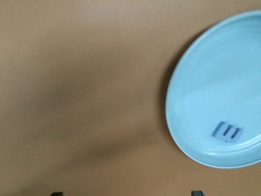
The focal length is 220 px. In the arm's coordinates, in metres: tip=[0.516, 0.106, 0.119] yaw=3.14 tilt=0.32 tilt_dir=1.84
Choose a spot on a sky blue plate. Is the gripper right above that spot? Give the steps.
Sky blue plate: pixel (252, 76)
Spot straight below the gripper: (124, 122)
Offset right in the image ~ 0.163 m
Offset up in the image ~ 0.055 m
Image right, in the arm's axes = (cos(yaw), sin(yaw)) = (cos(3.14), sin(3.14)) = (-1.000, 0.002)
Image up, in the arm's axes = (-sin(yaw), cos(yaw)) = (-0.002, -1.000)
Move = offset right * image right + offset up * image up = 0.163 * (-1.000, 0.002) + 0.055 * (-0.002, -1.000) = (-0.163, -0.055) m
New position = tip + move = (0.516, 0.106) + (-0.163, -0.055) = (0.353, 0.051) m
Distance to move = sqrt((-0.163)**2 + (-0.055)**2) = 0.172 m
Lined up (within 0.02 m)? 0.172 >= 0.02, so no
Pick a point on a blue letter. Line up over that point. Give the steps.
Blue letter: pixel (227, 132)
Spot straight below the gripper: (124, 122)
Offset right in the image ~ 0.139 m
Offset up in the image ~ -0.021 m
Image right, in the arm's axes = (cos(yaw), sin(yaw)) = (cos(3.14), sin(3.14)) = (-1.000, 0.002)
Image up, in the arm's axes = (-sin(yaw), cos(yaw)) = (-0.002, -1.000)
Move = offset right * image right + offset up * image up = 0.139 * (-1.000, 0.002) + (-0.021) * (-0.002, -1.000) = (-0.139, 0.021) m
New position = tip + move = (0.516, 0.106) + (-0.139, 0.021) = (0.377, 0.127) m
Distance to move = sqrt((-0.139)**2 + 0.021**2) = 0.141 m
Lined up already (within 0.02 m)? 0.141 >= 0.02, so no
